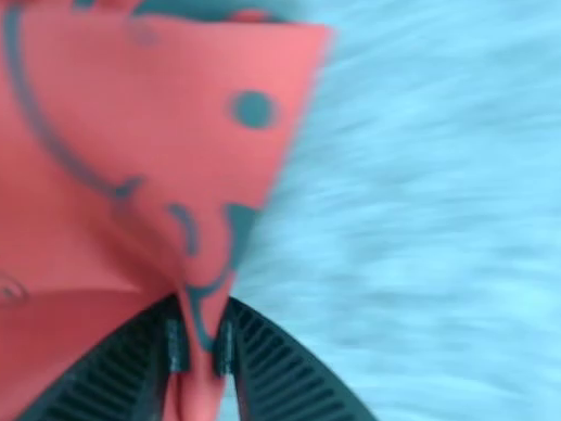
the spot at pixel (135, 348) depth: 10 cm
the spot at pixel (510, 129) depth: 14 cm
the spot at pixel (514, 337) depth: 14 cm
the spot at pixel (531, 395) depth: 14 cm
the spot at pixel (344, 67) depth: 14 cm
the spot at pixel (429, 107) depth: 14 cm
